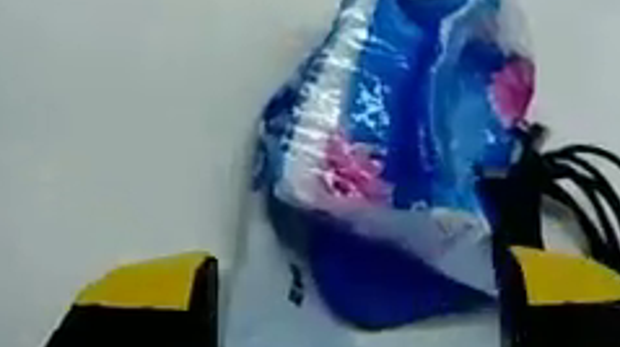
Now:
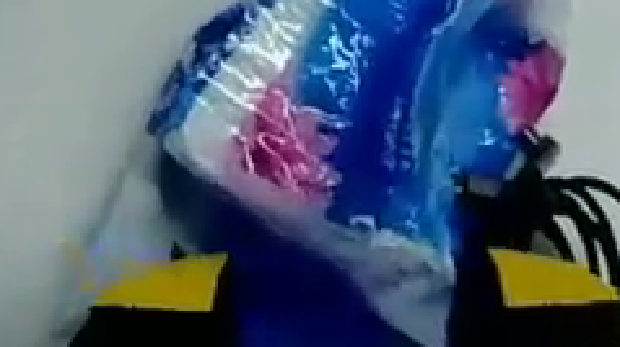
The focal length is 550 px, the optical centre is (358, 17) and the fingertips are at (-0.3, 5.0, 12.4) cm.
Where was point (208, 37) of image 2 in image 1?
[273, 114]
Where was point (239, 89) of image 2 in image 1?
[311, 142]
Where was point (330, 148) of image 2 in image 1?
[381, 168]
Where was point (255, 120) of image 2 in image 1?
[326, 161]
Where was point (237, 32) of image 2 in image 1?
[297, 105]
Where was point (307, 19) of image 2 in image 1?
[342, 84]
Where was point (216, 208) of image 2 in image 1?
[314, 226]
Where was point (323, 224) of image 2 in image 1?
[392, 213]
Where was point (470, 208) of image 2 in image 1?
[488, 189]
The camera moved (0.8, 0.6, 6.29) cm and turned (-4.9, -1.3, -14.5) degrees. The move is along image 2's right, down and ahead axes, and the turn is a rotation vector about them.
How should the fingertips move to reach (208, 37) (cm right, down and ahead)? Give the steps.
Match in image 1: (273, 114)
Lens distortion: small
Without the rotation = (273, 114) rotated by (4.9, 1.3, 14.5) degrees = (271, 44)
Disparity in x = 271 - 208 = 63 px
Pixels from centre = 271 - 358 = -87 px
Depth = (focal length * move right - pixels from centre * move ahead) / disparity = (550 * 0.8 - (-87) * 6.29) / 63 = (440 - (-547.23)) / 63 = 987.23 / 63 = 15.7 cm
Right of the camera = (x - centre x) * depth / focal length = (208 - 358) * 15.7 / 550 = -4.3 cm
Down from the camera = (y - centre y) * depth / focal length = (37 - 17) * 15.7 / 550 = 0.6 cm
From the fingertips = (right, down, depth) - fingertips = (-4.3, 0.6, 15.7) - (-0.3, 5.0, 12.4) = (-4.0, -4.4, 3.3) cm
Between the fingers? no
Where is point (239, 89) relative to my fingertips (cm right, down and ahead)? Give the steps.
Match in image 1: (311, 142)
Lens distortion: small
Without the rotation = (311, 142) rotated by (4.9, 1.3, 14.5) degrees = (301, 80)
Disparity in x = 301 - 239 = 62 px
Pixels from centre = 301 - 358 = -57 px
Depth = (focal length * move right - pixels from centre * move ahead) / disparity = (550 * 0.8 - (-57) * 6.29) / 62 = (440 - (-358.53)) / 62 = 798.53 / 62 = 12.9 cm
Right of the camera = (x - centre x) * depth / focal length = (239 - 358) * 12.9 / 550 = -2.8 cm
Down from the camera = (y - centre y) * depth / focal length = (89 - 17) * 12.9 / 550 = 1.7 cm
From the fingertips = (right, down, depth) - fingertips = (-2.8, 1.7, 12.9) - (-0.3, 5.0, 12.4) = (-2.5, -3.3, 0.5) cm
Between the fingers? no
